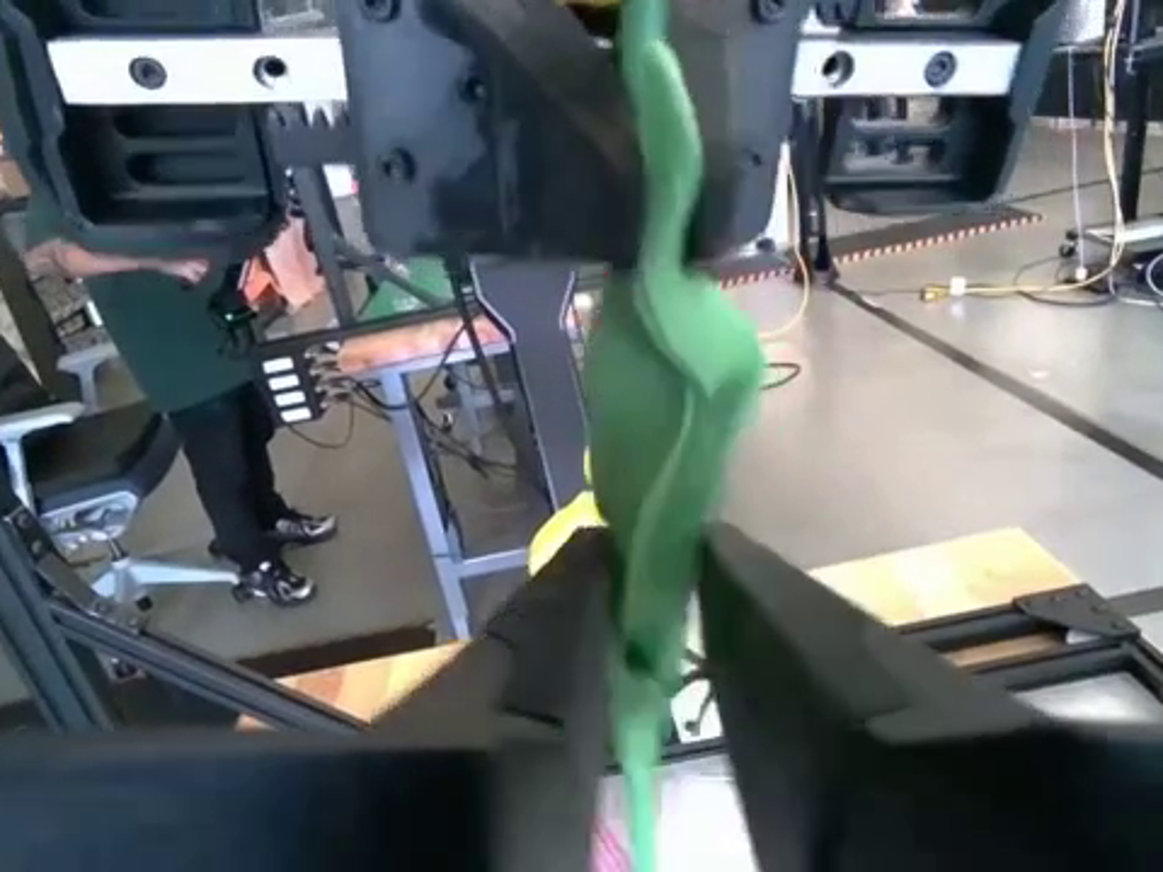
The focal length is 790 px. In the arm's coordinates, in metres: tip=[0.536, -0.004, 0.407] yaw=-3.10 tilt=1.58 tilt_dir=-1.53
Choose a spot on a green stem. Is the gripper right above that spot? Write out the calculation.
Green stem: at (652, 463)
Spot straight below the gripper: (638, 566)
Error right in the image ≈ 0.004 m
Error up in the image ≈ -0.004 m
Image right, in the arm's axes = (cos(yaw), sin(yaw)) = (cos(-3.10), sin(-3.10)) = (-0.999, -0.042)
Image up, in the arm's axes = (-sin(yaw), cos(yaw)) = (0.042, -0.999)
Move = error right × image right + error up × image up = 0.004 × (-0.999, -0.042) + (-0.004) × (0.042, -0.999) = (-0.004, 0.004) m
Goal = tip + move = (0.536, -0.004) + (-0.004, 0.004) = (0.532, 0.000) m
Length of the move = √((-0.004)² + 0.004²) = 0.006 m
Lined up (within 0.02 m)? 0.006 < 0.02, so yes
